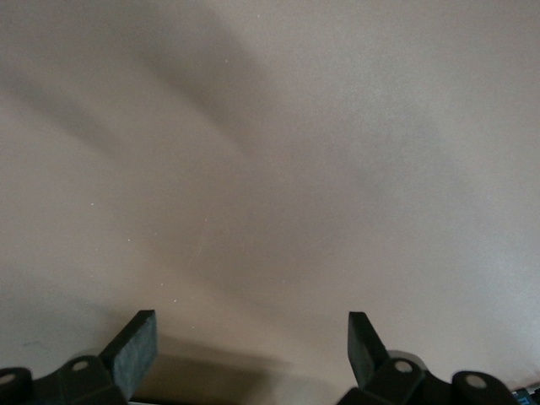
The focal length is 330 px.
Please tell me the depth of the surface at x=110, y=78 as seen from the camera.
0.200 m or so.
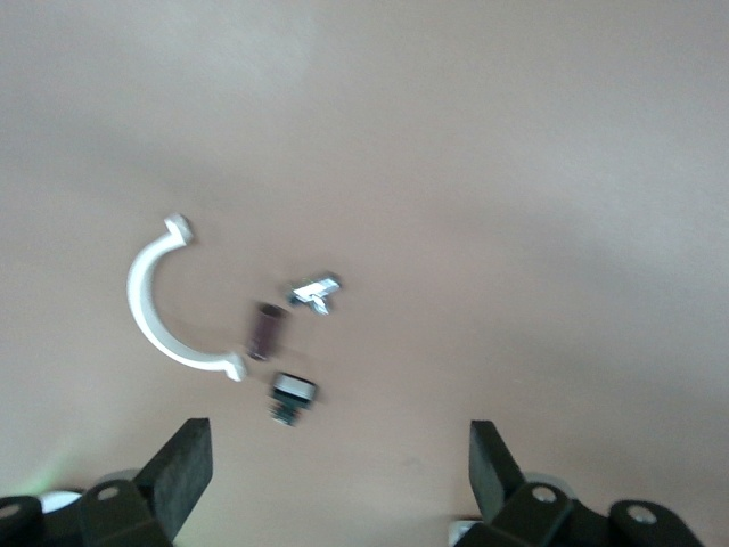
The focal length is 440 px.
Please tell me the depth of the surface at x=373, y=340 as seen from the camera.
0.517 m or so.
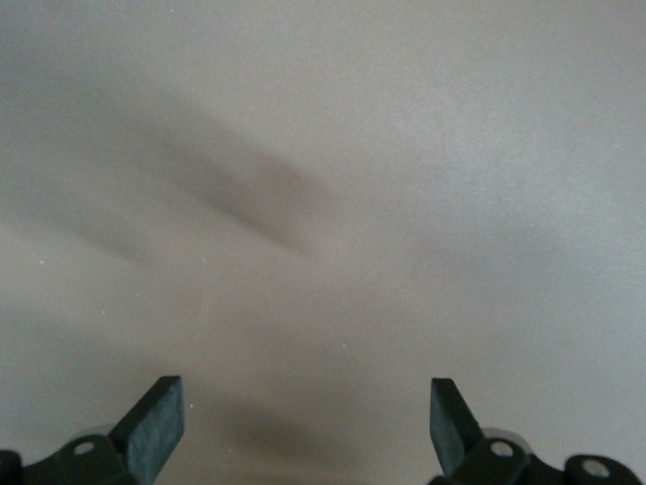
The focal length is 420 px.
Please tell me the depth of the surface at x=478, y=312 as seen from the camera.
0.265 m or so.
